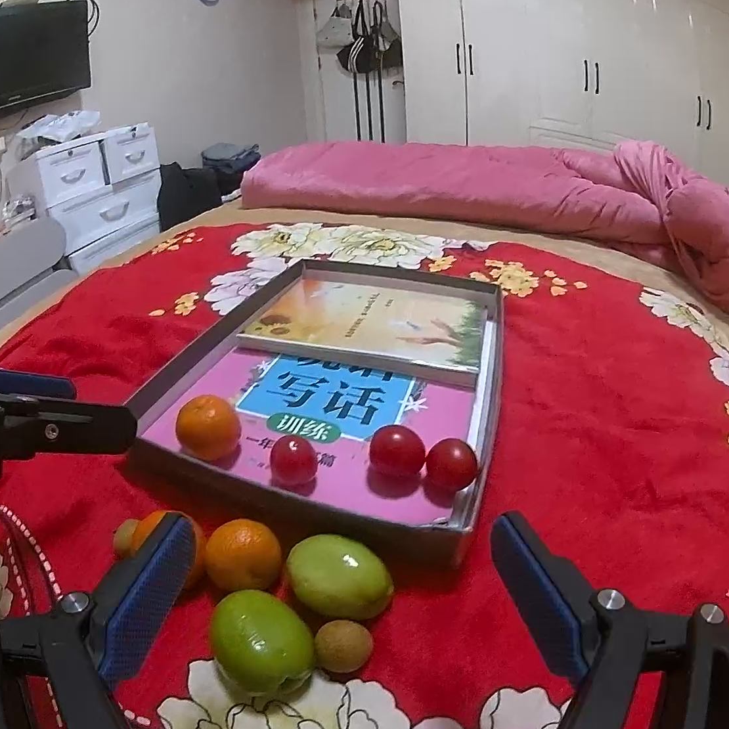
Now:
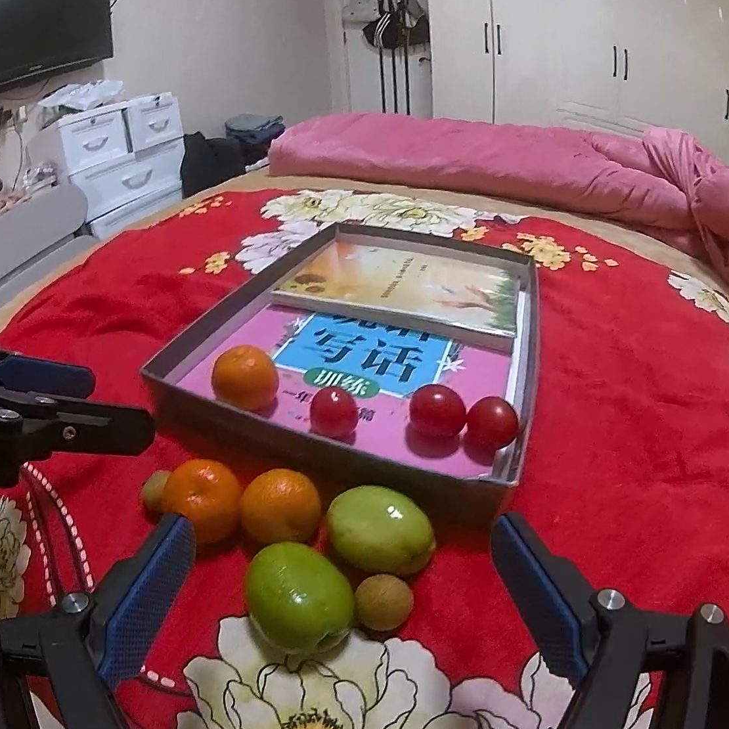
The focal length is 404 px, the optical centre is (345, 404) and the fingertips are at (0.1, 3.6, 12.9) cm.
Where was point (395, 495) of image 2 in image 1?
[351, 544]
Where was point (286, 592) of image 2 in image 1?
[245, 640]
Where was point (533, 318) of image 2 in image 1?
[497, 352]
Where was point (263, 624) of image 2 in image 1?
[226, 669]
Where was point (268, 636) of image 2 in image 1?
[233, 679]
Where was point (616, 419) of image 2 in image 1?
[582, 450]
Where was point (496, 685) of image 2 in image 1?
[455, 724]
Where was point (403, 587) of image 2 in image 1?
[361, 631]
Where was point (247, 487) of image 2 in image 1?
[210, 538]
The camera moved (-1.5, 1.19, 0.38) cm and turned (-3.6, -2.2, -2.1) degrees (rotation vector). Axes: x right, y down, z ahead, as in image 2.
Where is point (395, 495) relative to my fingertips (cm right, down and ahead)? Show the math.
Match in image 1: (351, 544)
Lens distortion: small
Corrected for the turn = (351, 544) rotated by (3.6, 2.2, 2.1) degrees = (362, 517)
Parallax in x = 362 - 395 = -33 px
Pixels from centre = 362 - 345 = 17 px
Depth = (focal length · move right - pixels from centre · move ahead) / parallax = (404 · (-1.5) - 17 · 0.38) / (-33) = (-606 - 6.46) / (-33) = -612.46 / (-33) = 18.6 cm
Right of the camera = (x - centre x) · depth / focal length = (395 - 345) · 18.6 / 404 = 2.3 cm
Down from the camera = (y - centre y) · depth / focal length = (495 - 404) · 18.6 / 404 = 4.2 cm
Offset = (right, down, depth) - fingertips = (2.3, 4.2, 18.6) - (0.1, 3.6, 12.9) = (2.2, 0.6, 5.7) cm
If I closed now, would that point be between the fingertips? no
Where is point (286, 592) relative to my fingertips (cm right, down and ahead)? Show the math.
Match in image 1: (245, 640)
Lens distortion: too large to triangulate
Estimated depth ≈ 14.2 cm
Right of the camera ≈ -2.3 cm
Down from the camera ≈ 7.3 cm
Offset = (right, down, depth) - fingertips = (-2.3, 7.3, 14.2) - (0.1, 3.6, 12.9) = (-2.4, 3.7, 1.3) cm
If I closed now, would that point be between the fingertips? no
